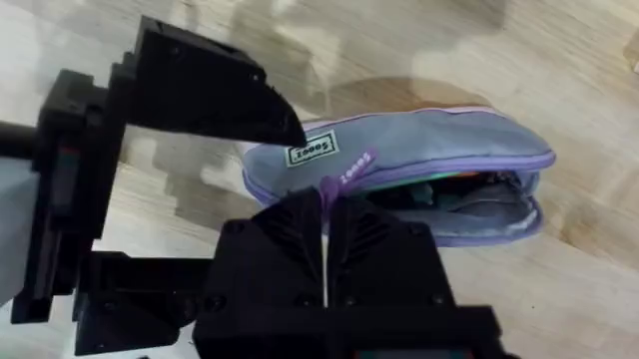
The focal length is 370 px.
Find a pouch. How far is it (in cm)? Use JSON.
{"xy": [444, 165], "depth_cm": 20.4}
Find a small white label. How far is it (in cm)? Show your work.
Location: (322, 146)
Edge pixels: (285, 157), (335, 140)
Apparent size = √((335 - 285)² + (157 - 140)²) = 53 px
Actual size ≈ 3.4 cm
Depth = focal length · actual size / apparent size = 370 · 3.4 / 53 = 23.7 cm
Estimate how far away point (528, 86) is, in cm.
30.2
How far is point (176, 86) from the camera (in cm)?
15.0
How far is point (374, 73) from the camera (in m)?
0.298
